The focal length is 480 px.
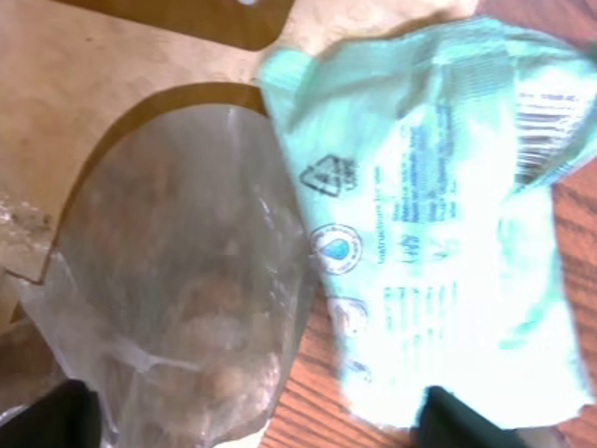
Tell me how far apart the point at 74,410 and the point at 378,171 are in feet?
0.260

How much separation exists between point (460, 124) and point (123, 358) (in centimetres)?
9.7

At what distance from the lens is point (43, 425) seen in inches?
2.79

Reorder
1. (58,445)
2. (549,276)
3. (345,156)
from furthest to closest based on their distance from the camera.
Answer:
1. (549,276)
2. (345,156)
3. (58,445)

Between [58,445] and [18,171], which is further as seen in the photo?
[18,171]

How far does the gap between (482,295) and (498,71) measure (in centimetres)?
5.7

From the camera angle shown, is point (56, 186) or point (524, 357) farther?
point (524, 357)

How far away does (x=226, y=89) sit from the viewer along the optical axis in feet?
0.386

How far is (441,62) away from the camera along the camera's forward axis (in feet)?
0.369

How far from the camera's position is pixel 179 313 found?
0.391 ft

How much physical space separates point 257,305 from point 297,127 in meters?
0.048

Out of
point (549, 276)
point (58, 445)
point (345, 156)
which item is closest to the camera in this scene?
point (58, 445)

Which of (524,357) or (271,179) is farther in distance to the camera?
(524,357)

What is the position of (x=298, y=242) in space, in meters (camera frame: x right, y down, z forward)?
(0.000, 0.005, 0.129)

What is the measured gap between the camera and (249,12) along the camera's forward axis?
0.115 m

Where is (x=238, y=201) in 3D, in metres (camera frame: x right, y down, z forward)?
(-0.016, -0.006, 0.121)

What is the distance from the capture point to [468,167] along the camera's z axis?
11.6 centimetres

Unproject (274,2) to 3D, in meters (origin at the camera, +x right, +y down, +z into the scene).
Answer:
(-0.006, -0.053, 0.116)

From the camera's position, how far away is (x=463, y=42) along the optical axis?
0.115m

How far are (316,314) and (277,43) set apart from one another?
0.085 m

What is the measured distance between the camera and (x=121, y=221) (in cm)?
11.9

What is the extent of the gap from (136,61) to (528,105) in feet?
0.304

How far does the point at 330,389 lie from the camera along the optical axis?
0.573ft
